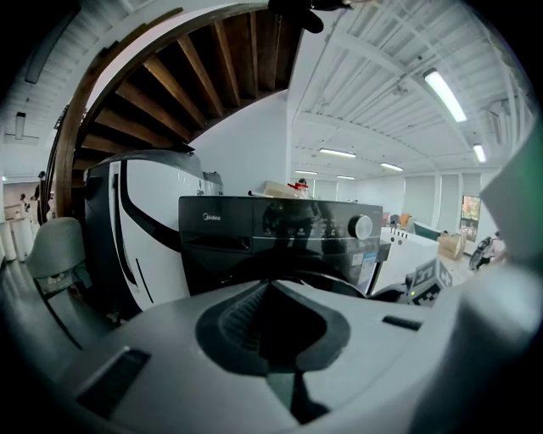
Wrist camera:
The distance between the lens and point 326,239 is 296mm.
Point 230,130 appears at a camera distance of 1488mm.
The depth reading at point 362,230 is 288mm.
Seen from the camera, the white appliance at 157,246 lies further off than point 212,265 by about 114mm.
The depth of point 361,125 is 2122mm.
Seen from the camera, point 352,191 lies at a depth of 5916mm.
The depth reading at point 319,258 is 301mm.
